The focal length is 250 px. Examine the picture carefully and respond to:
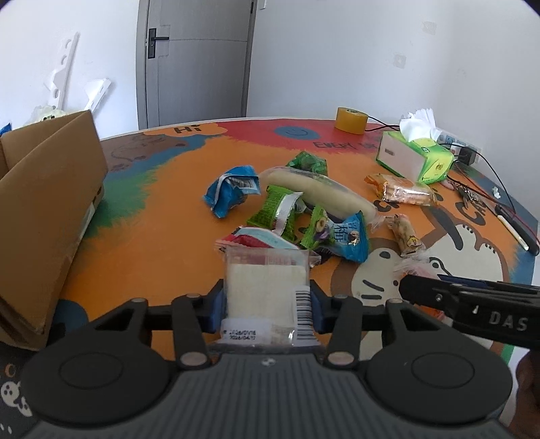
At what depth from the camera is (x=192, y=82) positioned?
5.241 ft

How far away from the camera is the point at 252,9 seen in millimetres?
1390

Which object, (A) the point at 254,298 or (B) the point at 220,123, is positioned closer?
(A) the point at 254,298

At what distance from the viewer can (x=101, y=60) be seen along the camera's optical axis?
1.137m

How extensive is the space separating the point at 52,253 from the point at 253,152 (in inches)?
12.32

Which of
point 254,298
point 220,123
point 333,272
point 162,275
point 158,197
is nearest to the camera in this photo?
point 254,298

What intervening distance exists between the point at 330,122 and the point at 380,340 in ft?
1.969

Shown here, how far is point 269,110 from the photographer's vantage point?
1.625 metres

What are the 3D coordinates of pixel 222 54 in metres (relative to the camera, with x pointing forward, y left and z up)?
(1.561, 0.340, 1.294)

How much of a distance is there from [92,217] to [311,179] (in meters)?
0.230

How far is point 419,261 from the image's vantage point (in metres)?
0.212

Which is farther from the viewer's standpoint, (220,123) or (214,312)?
(220,123)

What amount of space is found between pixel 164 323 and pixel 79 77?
1909mm

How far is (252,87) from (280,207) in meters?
1.877

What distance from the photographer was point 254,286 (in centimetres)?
13.2

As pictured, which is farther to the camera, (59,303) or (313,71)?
(313,71)

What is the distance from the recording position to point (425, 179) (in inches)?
13.64

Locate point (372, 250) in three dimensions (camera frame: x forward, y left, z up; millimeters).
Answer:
(221, -98, -23)

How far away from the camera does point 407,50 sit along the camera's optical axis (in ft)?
2.153

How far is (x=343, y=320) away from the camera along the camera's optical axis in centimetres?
8.3

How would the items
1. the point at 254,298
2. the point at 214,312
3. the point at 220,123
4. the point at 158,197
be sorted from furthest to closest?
the point at 220,123
the point at 158,197
the point at 254,298
the point at 214,312

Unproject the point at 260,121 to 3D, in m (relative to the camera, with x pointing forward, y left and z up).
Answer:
(0.534, 0.015, 0.236)

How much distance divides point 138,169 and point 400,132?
0.413 metres
